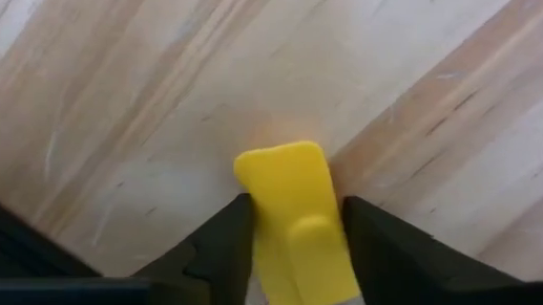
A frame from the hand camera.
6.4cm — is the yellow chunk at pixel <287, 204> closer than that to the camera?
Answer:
No
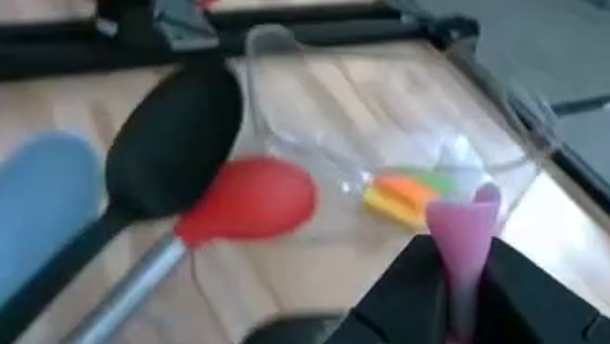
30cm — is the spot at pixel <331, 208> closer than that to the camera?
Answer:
No
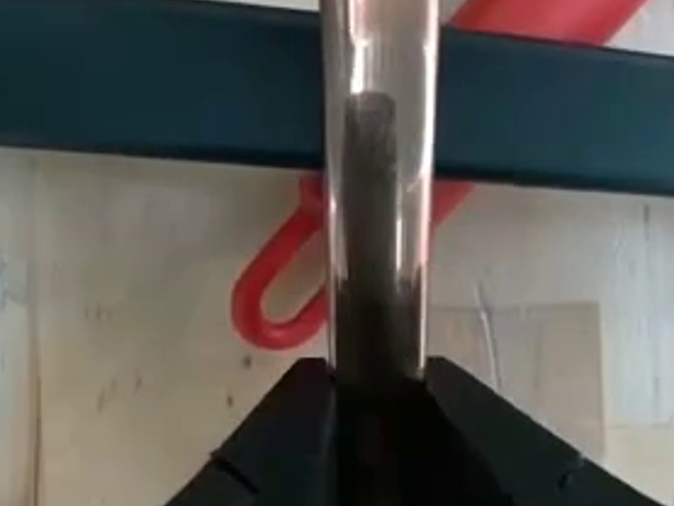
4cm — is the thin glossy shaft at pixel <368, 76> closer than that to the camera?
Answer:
No
